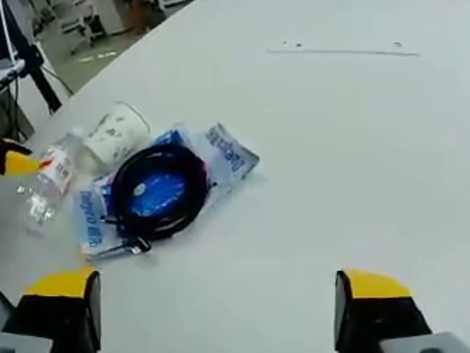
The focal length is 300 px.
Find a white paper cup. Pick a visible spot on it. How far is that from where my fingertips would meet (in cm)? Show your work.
Where the fingertips would meet: pixel (234, 262), depth ≈ 12.8 cm
White paper cup: pixel (121, 133), depth ≈ 39.1 cm
Forward = object depth − fingertip depth = 39.1 − 12.8 = 26.3 cm
Right of the fingertips ≈ -13.0 cm
Down from the fingertips ≈ -6.4 cm
Total distance = √(forward² + right² + down²) = √(26.3² + (-13.0)² + (-6.4)²) = 30.0 cm
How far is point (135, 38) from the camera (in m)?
3.724
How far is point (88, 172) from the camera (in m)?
0.421
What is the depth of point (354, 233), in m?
0.237
